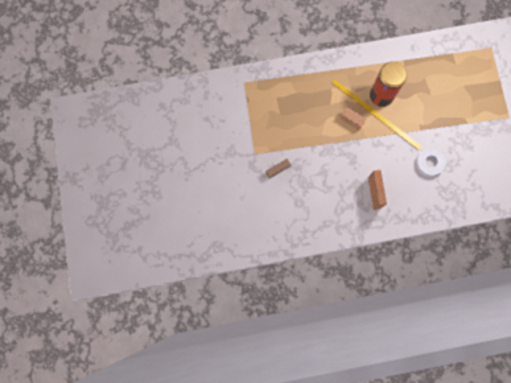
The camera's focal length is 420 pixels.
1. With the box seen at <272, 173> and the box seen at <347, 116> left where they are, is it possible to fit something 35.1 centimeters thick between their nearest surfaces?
no
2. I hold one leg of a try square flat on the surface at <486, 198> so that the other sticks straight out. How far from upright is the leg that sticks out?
0°
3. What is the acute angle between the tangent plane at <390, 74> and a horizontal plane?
2°
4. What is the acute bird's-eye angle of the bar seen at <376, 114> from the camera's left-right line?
41°
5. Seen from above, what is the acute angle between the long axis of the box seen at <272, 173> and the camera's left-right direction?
31°
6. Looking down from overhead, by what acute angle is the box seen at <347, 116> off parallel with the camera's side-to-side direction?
34°
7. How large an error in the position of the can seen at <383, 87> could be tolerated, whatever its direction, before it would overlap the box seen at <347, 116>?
5.8 centimeters
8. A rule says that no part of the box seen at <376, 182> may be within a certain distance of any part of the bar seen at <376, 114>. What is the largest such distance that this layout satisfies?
12.8 centimeters
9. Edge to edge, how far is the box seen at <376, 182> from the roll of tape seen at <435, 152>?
11.0 centimeters
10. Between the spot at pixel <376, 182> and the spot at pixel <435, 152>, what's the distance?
19.2 centimeters
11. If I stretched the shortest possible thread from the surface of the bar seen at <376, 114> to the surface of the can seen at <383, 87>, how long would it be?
1.2 centimeters
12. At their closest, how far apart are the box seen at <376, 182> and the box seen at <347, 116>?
12.6 centimeters
